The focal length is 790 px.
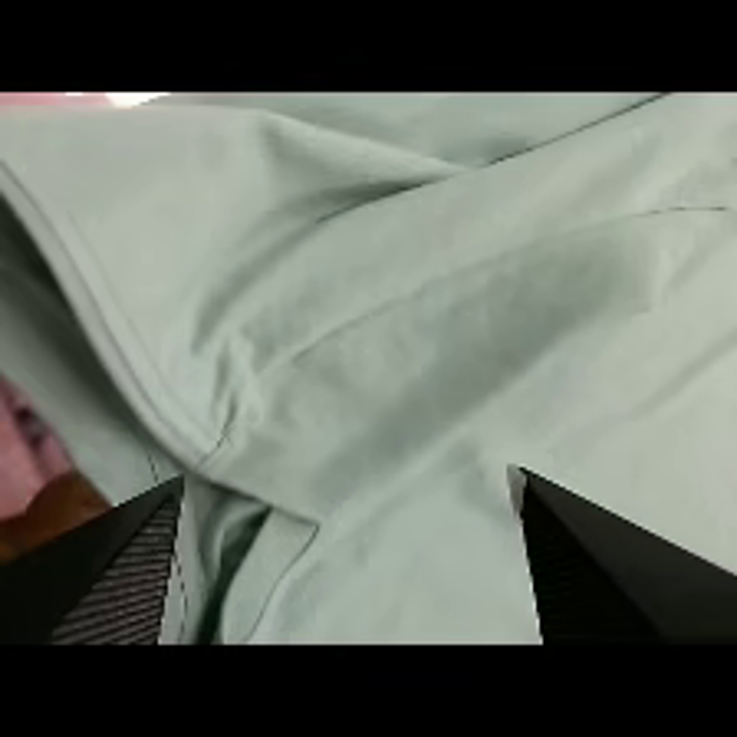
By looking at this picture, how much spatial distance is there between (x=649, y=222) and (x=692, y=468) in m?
0.14

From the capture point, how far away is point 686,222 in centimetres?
34.3

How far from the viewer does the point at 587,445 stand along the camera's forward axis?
1.173 feet

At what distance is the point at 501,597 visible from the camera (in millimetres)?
354

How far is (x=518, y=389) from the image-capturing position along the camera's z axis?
322 millimetres

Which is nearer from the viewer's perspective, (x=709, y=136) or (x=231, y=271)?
(x=231, y=271)

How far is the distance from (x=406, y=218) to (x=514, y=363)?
0.08m

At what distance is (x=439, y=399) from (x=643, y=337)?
11.2 cm

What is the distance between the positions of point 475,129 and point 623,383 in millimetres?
136

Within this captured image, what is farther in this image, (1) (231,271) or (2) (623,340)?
(2) (623,340)

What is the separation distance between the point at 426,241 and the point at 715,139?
0.16 meters

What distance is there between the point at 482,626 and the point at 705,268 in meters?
0.19

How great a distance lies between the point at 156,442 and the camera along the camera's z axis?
0.24 m

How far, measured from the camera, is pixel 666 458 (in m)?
0.38

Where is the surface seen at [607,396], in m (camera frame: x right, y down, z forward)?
(0.118, 0.007, 0.353)

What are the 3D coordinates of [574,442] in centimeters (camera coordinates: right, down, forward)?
(10.3, 2.7, 35.2)

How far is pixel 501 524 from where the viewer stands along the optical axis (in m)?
0.34

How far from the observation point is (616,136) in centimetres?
32.0

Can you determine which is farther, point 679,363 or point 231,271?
point 679,363

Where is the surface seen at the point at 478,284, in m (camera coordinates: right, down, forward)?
(0.052, -0.037, 0.305)

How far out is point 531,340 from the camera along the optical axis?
320mm
